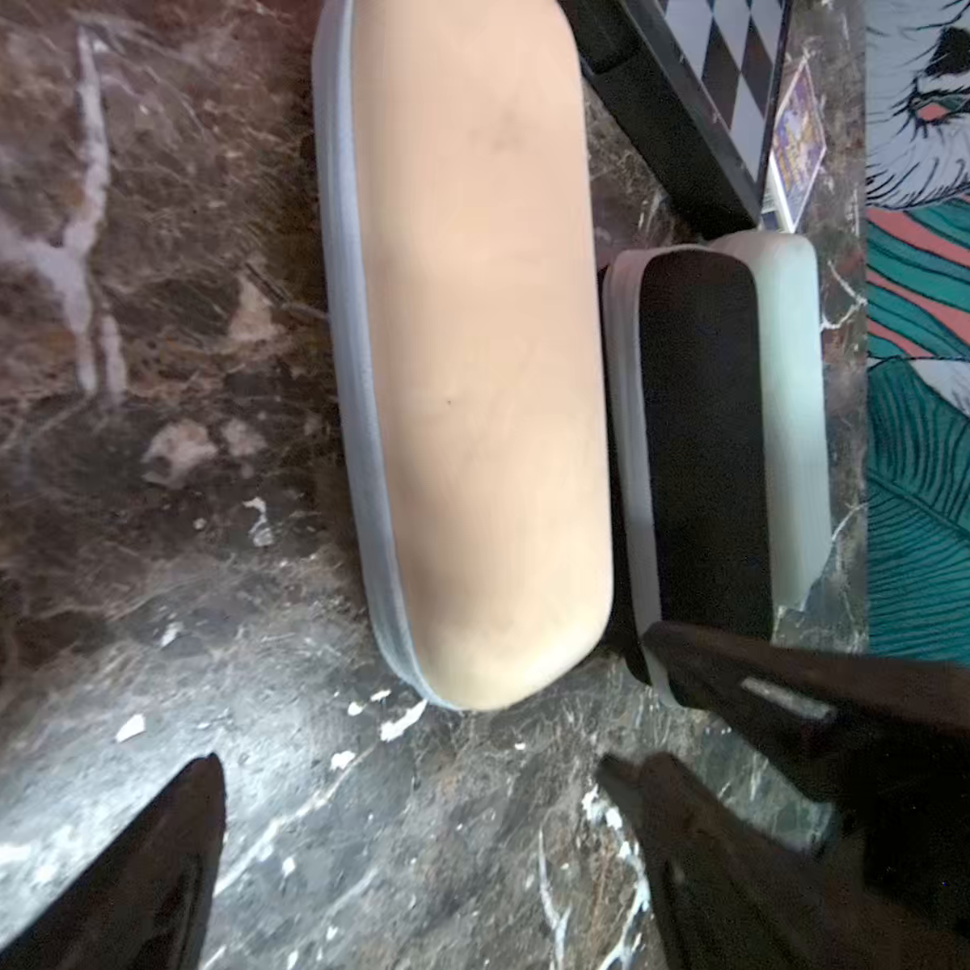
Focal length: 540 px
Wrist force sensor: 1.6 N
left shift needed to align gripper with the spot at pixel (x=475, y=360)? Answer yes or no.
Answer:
no
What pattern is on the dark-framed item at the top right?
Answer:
It has a checkered pattern of light and dark squares.
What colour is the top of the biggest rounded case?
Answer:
Its top is a pale peach or beige colour.
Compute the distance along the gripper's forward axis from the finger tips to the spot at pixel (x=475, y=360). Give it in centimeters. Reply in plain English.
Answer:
Along where the gripper points, the separation between its tips and the spot at pixel (x=475, y=360) is 6 cm.
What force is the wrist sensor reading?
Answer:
It reads 1.6 N.
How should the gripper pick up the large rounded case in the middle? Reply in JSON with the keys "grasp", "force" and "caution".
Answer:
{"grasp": "close the fingers across its narrow width, near the middle", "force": "gentle but firm", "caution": "avoid bumping the smaller case right beside it"}
